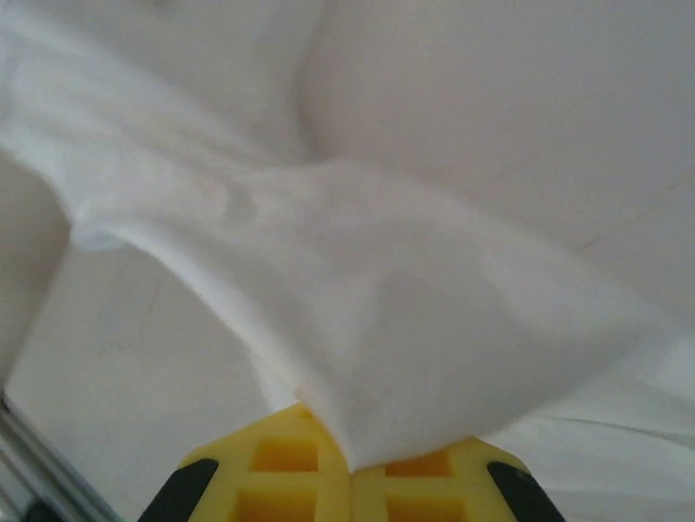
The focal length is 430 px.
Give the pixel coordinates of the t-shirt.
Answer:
[413,315]

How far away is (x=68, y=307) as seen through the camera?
1.794 ft

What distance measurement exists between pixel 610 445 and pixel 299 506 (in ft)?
0.939

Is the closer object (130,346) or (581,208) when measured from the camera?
(581,208)

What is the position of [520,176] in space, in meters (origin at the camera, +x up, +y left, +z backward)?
(0.067, -0.139, -0.337)

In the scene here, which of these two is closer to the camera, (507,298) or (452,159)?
(507,298)

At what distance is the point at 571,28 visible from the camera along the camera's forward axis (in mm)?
348

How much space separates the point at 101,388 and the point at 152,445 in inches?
4.18

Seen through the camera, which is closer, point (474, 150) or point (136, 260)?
point (474, 150)

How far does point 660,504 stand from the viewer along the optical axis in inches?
9.95

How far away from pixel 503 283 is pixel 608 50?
0.665 feet

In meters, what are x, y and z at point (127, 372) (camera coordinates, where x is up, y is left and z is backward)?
(-0.124, 0.242, -0.471)

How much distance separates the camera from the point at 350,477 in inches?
2.41

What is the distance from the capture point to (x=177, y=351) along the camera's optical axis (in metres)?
0.446

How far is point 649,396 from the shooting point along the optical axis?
0.267 m

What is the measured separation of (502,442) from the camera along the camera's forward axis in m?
0.297

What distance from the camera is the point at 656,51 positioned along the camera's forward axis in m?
0.316

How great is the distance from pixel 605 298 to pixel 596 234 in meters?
0.047
